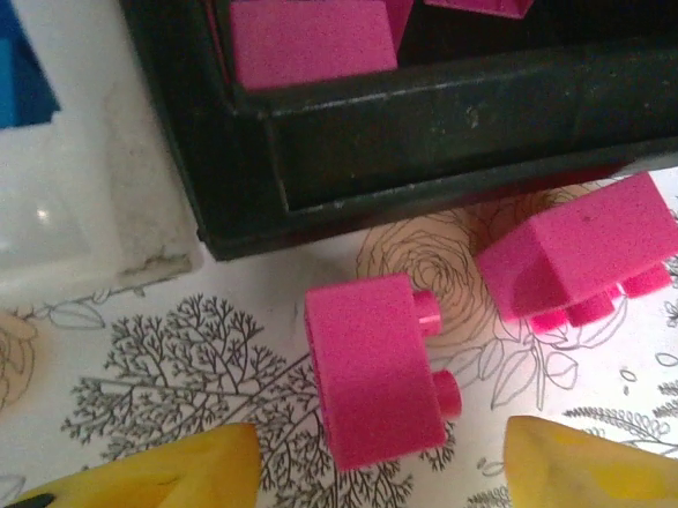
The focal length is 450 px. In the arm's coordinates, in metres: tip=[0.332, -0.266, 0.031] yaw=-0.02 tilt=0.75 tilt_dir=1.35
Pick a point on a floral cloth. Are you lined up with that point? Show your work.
Floral cloth: at (113, 374)
Where the gripper would land, going straight down: (382, 442)
Gap right in the picture ≈ -0.058 m
Gap up in the picture ≈ 0.015 m
Picture right, in the arm's axes = (cos(yaw), sin(yaw)) = (cos(-0.02), sin(-0.02)) = (1.000, -0.020)
Picture up, in the arm's axes = (-sin(yaw), cos(yaw)) = (0.020, 1.000)
Move = gap right · picture right + gap up · picture up = -0.058 · (1.000, -0.020) + 0.015 · (0.020, 1.000) = (-0.058, 0.016) m
Target = tip + move = (0.332, -0.266) + (-0.058, 0.016) = (0.274, -0.250) m
Distance to move = √((-0.058)² + 0.016²) = 0.060 m
Lined up (within 0.02 m)? 0.060 ≥ 0.02, so no
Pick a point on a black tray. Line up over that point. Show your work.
Black tray: at (589, 89)
Where the gripper would land, going straight down: (382, 442)
Gap right in the picture ≈ 0.034 m
Gap up in the picture ≈ 0.064 m
Picture right, in the arm's axes = (cos(yaw), sin(yaw)) = (cos(-0.02), sin(-0.02)) = (1.000, -0.020)
Picture up, in the arm's axes = (-sin(yaw), cos(yaw)) = (0.020, 1.000)
Move = gap right · picture right + gap up · picture up = 0.034 · (1.000, -0.020) + 0.064 · (0.020, 1.000) = (0.035, 0.063) m
Target = tip + move = (0.332, -0.266) + (0.035, 0.063) = (0.367, -0.203) m
Distance to move = √(0.035² + 0.063²) = 0.072 m
Lined up to begin with (within 0.02 m)? 0.072 ≥ 0.02, so no
